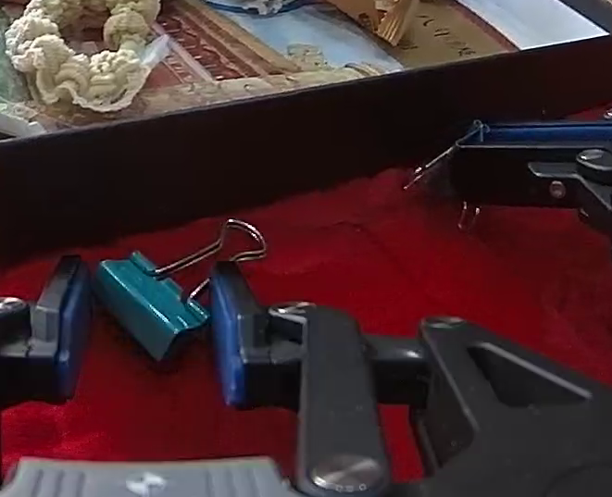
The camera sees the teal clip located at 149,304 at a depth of 156mm.
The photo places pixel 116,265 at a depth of 160mm.
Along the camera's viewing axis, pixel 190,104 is 233mm out.
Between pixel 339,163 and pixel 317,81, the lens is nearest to pixel 339,163.
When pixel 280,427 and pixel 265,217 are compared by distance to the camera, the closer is pixel 280,427.
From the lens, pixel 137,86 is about 214mm away.
